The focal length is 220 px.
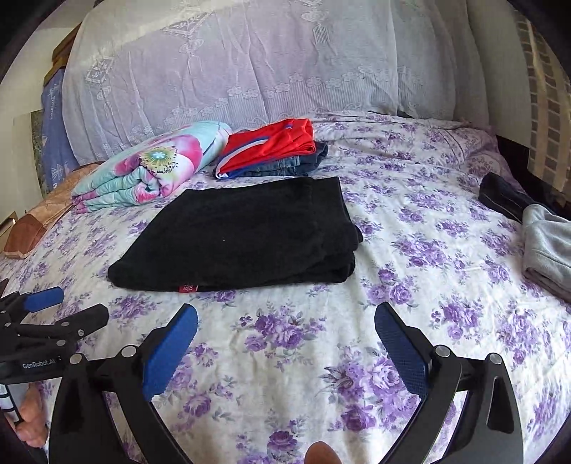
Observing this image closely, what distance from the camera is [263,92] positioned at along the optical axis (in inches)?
24.08

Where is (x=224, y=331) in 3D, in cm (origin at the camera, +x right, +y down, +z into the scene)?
(-5.0, 7.0, 16.1)

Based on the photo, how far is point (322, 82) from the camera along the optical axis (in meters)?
0.550

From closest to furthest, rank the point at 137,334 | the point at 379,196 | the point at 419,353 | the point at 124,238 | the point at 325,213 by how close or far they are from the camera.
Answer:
the point at 419,353 → the point at 137,334 → the point at 325,213 → the point at 124,238 → the point at 379,196

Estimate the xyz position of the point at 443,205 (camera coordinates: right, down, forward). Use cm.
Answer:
(28.0, -6.8, 31.5)

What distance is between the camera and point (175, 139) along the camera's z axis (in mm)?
463

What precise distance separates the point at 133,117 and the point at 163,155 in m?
0.537

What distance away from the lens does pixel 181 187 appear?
0.440m

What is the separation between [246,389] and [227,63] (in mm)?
841

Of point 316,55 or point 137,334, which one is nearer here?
point 137,334

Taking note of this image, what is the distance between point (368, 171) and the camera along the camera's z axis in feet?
1.518

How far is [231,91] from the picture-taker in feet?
1.994

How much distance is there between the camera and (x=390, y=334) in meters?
0.088

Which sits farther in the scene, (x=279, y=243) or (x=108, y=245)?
(x=108, y=245)

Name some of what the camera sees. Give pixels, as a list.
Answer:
- grey garment (550, 246)

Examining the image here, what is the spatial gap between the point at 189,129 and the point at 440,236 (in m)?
0.670

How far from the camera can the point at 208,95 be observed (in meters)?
0.609

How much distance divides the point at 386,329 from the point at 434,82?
840 mm
